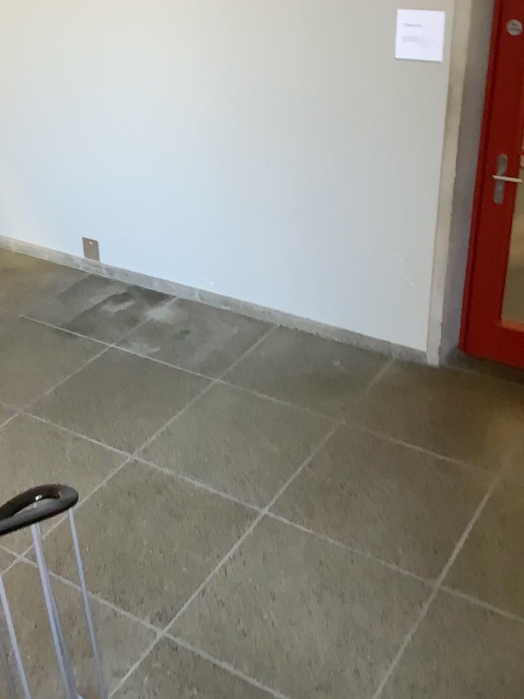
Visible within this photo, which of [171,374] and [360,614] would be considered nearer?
[360,614]

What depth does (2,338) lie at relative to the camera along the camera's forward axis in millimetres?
4675

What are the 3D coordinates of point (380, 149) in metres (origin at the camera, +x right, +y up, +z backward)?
(0.55, 0.93, -3.93)

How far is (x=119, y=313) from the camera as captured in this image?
4.86m

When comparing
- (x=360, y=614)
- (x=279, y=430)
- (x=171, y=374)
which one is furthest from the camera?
(x=171, y=374)

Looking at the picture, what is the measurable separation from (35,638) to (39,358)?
190 cm

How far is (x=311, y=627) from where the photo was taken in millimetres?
2999

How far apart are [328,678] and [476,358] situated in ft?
6.57

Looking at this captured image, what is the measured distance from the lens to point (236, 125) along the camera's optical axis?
4281 millimetres

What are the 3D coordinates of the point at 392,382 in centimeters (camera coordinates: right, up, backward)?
(64, -16, -423)

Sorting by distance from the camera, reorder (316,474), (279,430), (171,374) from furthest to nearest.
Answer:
(171,374) → (279,430) → (316,474)

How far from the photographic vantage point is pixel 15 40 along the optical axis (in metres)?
4.81

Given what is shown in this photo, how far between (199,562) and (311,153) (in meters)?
2.02

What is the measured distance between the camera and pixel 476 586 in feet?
10.2

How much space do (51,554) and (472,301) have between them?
2.30m

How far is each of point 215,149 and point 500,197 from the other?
4.82 feet

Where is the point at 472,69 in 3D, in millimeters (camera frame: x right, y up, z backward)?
(908, 1208, -3634)

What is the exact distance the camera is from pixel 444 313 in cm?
419

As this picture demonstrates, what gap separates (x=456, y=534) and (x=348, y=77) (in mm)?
2034

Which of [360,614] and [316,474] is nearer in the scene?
[360,614]

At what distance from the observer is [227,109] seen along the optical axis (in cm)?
426

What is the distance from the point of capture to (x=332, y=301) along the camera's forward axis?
177 inches
